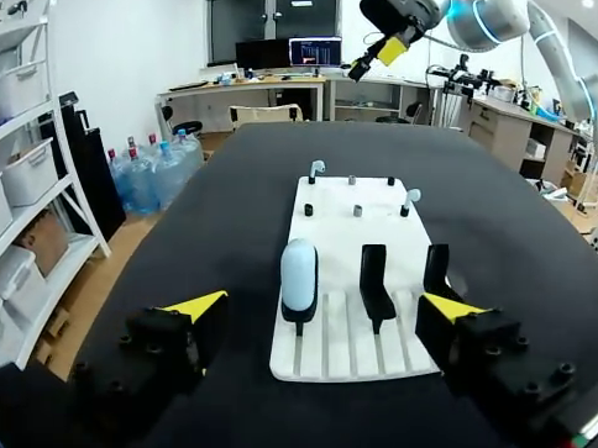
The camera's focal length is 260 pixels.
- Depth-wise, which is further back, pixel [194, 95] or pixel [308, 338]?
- Pixel [194, 95]
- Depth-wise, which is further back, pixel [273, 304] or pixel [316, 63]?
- Pixel [316, 63]
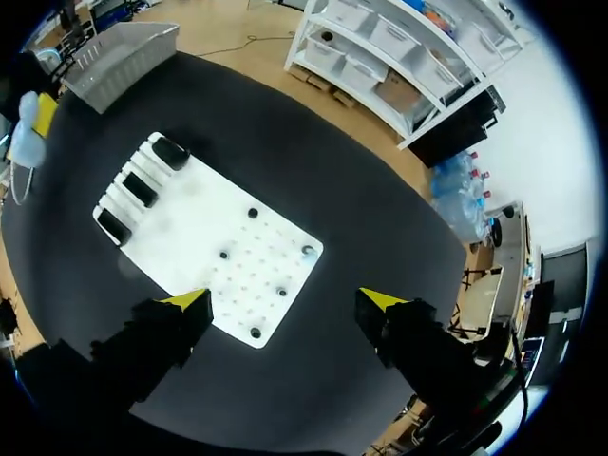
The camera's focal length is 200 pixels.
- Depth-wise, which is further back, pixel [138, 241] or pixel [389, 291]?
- Pixel [389, 291]
